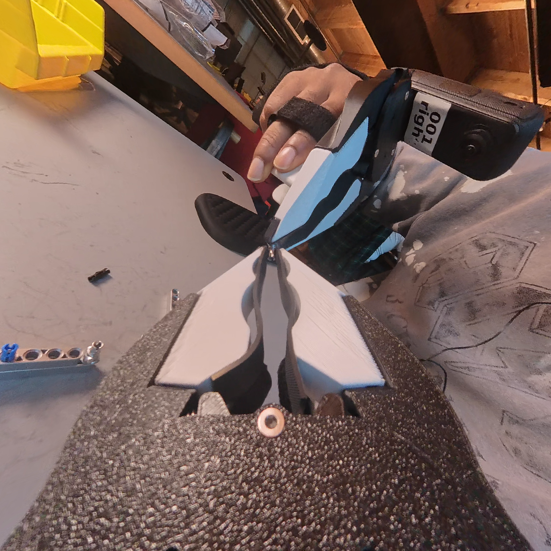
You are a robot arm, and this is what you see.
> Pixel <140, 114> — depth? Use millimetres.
approx. 464 millimetres
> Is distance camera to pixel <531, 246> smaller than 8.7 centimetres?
no
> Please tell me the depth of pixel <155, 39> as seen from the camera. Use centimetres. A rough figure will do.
approx. 44 centimetres
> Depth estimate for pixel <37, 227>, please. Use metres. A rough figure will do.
approx. 0.17 metres
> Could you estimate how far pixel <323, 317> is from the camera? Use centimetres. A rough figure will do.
approx. 9 centimetres
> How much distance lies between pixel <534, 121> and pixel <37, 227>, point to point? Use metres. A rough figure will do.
approx. 0.34 metres
